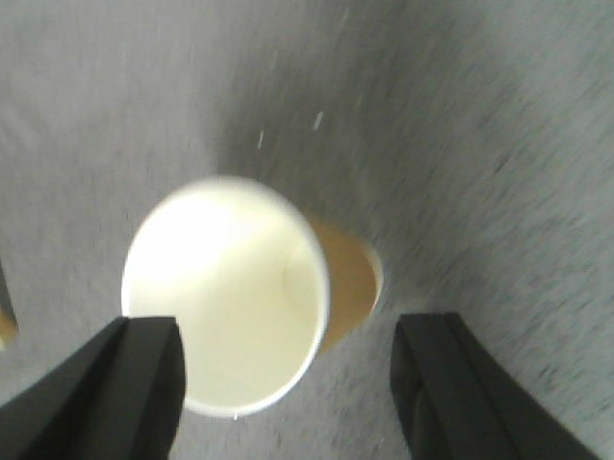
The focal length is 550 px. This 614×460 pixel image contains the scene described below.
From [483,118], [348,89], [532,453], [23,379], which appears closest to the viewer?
[532,453]

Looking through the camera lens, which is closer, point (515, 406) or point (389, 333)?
point (515, 406)

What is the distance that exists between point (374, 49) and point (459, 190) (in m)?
0.103

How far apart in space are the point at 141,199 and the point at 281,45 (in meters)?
0.150

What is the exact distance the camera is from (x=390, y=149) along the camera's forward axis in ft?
1.080

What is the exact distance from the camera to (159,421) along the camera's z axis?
0.094 metres

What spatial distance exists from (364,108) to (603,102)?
127mm

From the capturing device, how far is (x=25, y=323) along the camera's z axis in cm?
43.7

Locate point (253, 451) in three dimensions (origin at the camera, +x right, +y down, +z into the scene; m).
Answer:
(-0.034, 0.141, 0.353)

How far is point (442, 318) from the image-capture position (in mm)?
111

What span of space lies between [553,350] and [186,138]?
0.872ft

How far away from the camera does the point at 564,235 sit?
0.959ft

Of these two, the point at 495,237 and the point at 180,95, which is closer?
the point at 495,237

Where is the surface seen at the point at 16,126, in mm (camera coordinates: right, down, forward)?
(-246, -88, 456)

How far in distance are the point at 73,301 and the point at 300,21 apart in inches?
10.51

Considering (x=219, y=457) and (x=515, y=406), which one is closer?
(x=515, y=406)

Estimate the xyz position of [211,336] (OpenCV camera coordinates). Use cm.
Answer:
(-4.2, 4.7, 24.4)

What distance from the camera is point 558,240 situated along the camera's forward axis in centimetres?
29.3

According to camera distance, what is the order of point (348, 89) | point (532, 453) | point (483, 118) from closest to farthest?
point (532, 453) < point (483, 118) < point (348, 89)

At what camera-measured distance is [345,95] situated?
343mm

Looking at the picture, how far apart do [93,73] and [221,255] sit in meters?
0.248

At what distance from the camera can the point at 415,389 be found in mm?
98

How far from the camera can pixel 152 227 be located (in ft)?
0.784
